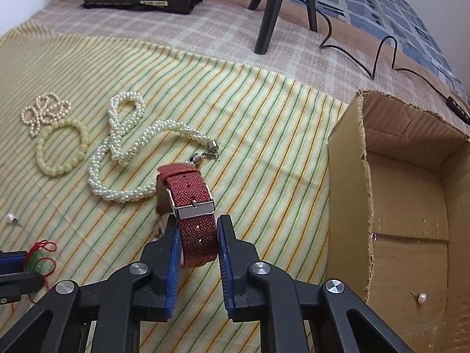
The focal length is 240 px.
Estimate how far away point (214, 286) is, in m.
0.138
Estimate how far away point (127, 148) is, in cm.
19.3
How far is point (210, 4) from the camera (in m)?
0.342
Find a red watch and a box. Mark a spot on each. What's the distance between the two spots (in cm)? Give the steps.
Red watch: at (185, 197), depth ~ 11.5 cm
Box: at (380, 207), depth ~ 15.4 cm
Difference in the image plane ~ 15.5 cm
Depth difference = 15.4 - 11.5 = 3.9 cm
Straight-line distance = sqrt(difference in the image plane**2 + depth difference**2) = sqrt(15.5**2 + 3.9**2) = 16.0 cm
